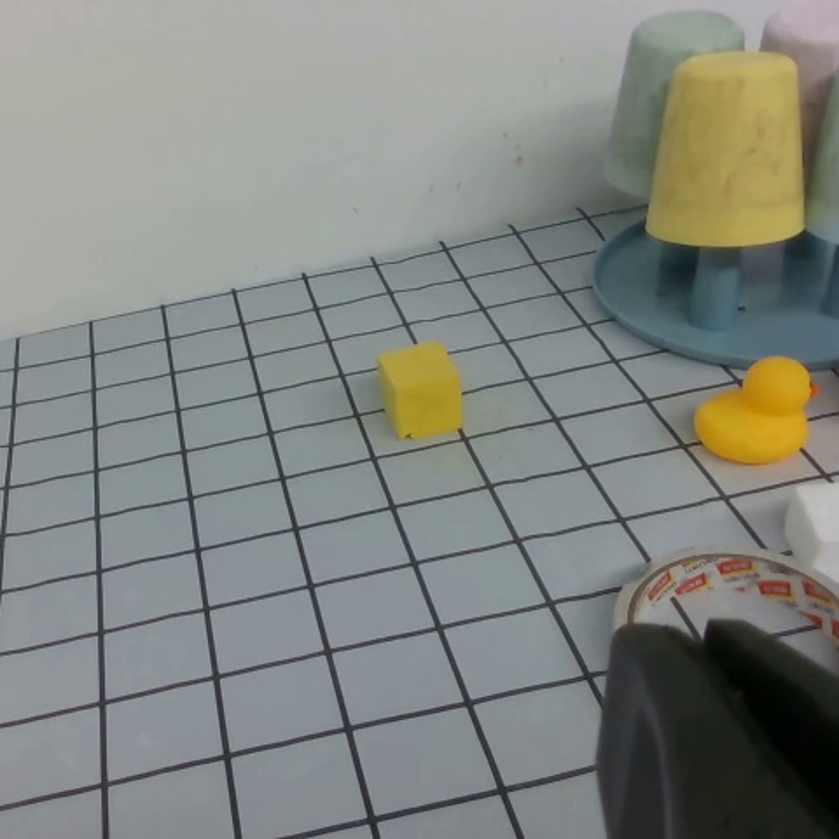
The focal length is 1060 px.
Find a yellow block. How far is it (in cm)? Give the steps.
Position in the image: (422, 388)
Edges: (413, 347), (430, 435)
Span in pixels = √((430 − 413)² + (435 − 347)²) = 90 px
Actual span ≈ 4.6 cm
Distance from the camera = focal length × actual span / span in pixels = 1060 × 4.6 / 90 = 54.2 cm
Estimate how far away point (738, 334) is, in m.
0.59
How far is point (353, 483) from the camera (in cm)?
52.9
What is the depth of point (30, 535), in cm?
52.9
